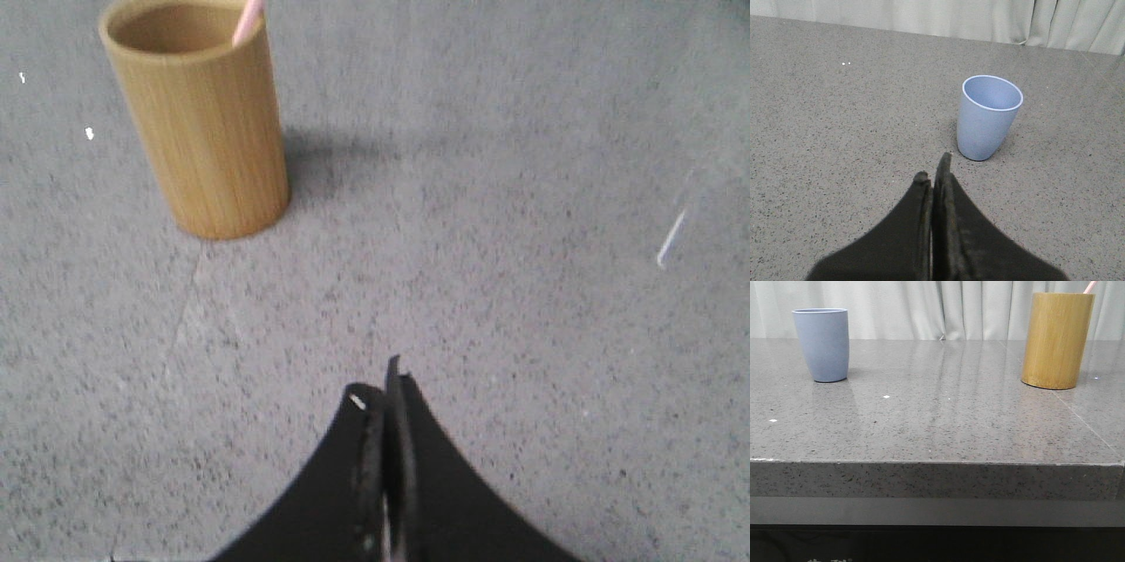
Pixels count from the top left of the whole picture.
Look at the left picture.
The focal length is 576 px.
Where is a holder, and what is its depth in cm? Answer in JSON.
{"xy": [205, 122], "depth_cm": 29.7}
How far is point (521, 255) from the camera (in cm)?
36.0
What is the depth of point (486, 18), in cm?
54.2
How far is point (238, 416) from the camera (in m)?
0.29
